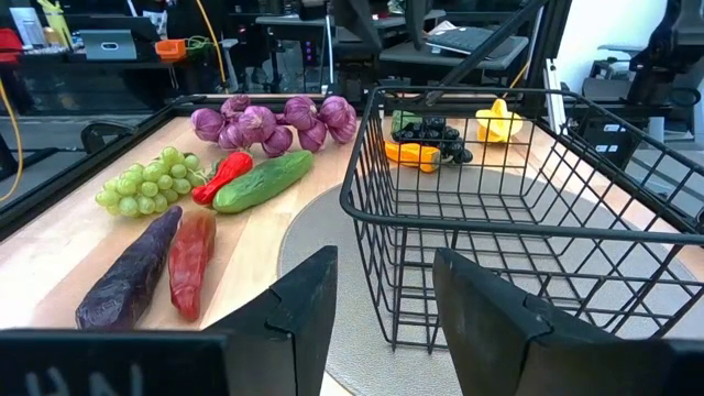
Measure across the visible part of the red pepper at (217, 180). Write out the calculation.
Physical span ≈ 9.1 cm
Endpoints: (194, 200), (248, 155)
Apparent span = √((248 − 194)² + (200 − 155)²) = 70 px
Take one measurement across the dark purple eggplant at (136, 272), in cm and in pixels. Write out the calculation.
Physical span ≈ 3.9 cm
Endpoints: (117, 259), (155, 286)
Apparent span = √((155 − 117)² + (286 − 259)²) = 47 px
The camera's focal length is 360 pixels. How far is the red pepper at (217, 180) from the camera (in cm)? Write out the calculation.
Depth = focal length × physical span / apparent span = 360 × 9.1 / 70 = 46.8 cm
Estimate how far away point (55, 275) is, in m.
0.325
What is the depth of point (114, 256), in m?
0.352
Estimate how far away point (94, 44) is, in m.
2.313
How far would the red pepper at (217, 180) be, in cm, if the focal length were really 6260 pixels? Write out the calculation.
Depth = focal length × physical span / apparent span = 6260 × 9.1 / 70 = 813.8 cm
